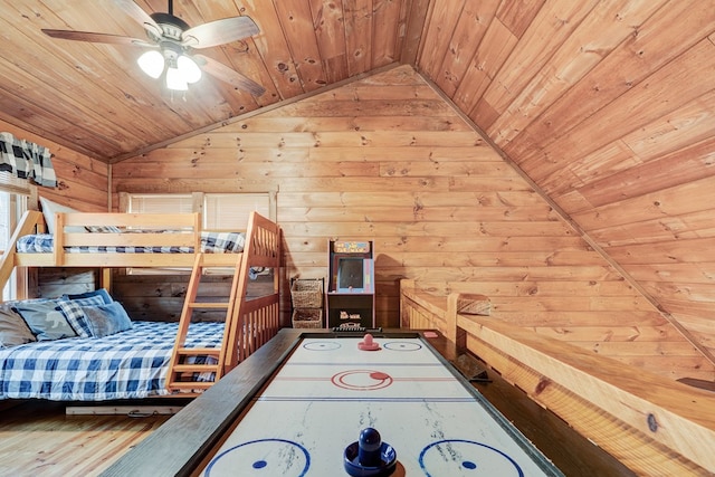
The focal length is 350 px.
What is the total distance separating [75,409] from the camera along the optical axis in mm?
2527

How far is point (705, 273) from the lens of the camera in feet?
8.50

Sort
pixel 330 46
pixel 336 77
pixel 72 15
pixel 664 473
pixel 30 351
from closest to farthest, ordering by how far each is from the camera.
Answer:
pixel 664 473 < pixel 72 15 < pixel 30 351 < pixel 330 46 < pixel 336 77

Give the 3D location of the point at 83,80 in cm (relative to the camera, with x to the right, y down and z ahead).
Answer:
(-190, -109, 245)

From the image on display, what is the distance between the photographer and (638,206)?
102 inches

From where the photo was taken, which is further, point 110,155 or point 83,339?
point 110,155

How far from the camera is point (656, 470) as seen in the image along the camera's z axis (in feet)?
1.66

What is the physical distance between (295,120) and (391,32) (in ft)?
3.96

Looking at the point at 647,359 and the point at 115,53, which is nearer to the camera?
the point at 115,53

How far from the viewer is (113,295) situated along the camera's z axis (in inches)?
137

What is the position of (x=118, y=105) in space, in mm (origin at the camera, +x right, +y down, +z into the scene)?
(-1900, -1059, 2812)

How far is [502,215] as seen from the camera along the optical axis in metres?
3.47

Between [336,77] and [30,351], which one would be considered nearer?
[30,351]

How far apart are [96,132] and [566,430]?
3.81 metres

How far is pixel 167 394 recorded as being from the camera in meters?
2.29

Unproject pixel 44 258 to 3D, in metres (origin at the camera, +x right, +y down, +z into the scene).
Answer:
(-2.34, 0.15, 2.63)

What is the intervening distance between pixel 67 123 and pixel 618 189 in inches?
170

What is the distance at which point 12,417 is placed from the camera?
249 cm

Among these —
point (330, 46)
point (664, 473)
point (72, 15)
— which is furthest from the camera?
point (330, 46)

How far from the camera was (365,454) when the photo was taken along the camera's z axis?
0.51 metres

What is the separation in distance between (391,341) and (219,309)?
2524 mm

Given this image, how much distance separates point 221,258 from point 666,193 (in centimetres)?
306

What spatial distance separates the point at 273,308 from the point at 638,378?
120 inches
